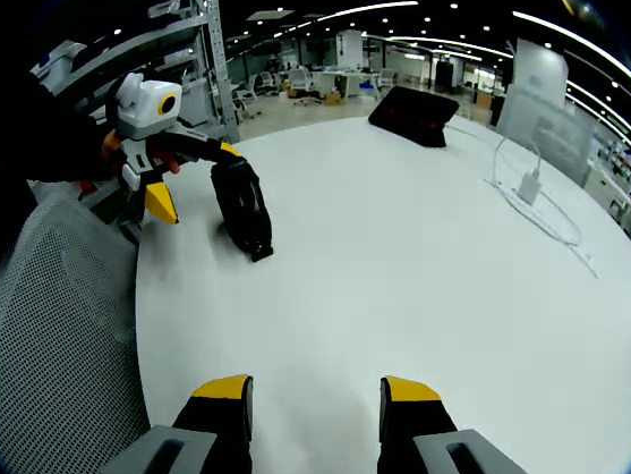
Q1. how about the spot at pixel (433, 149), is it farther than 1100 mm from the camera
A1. Nope.

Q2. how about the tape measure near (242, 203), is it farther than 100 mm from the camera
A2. Yep.

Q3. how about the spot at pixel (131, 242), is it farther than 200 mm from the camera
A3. Yep.

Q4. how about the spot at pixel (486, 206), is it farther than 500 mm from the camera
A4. Nope.

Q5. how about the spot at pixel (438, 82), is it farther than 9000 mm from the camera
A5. Nope.

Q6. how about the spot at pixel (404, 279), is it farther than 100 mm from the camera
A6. Yep.

